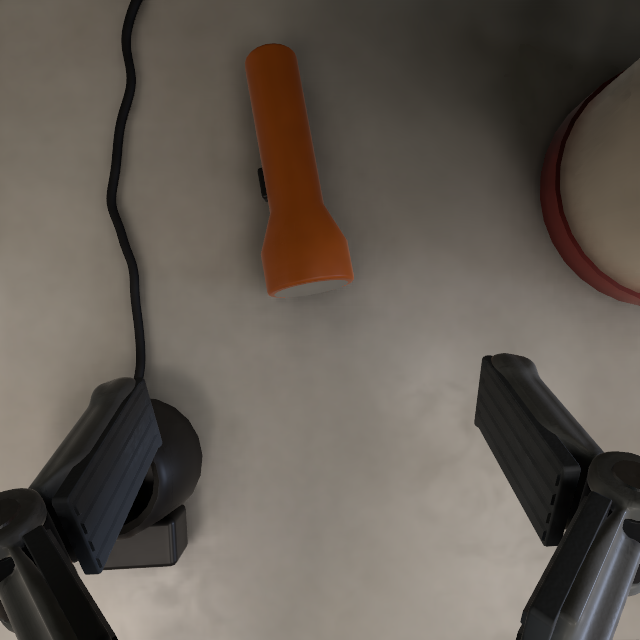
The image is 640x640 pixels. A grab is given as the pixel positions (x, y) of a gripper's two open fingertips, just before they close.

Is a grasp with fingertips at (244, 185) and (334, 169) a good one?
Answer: Yes

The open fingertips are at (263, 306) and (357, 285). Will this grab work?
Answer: No

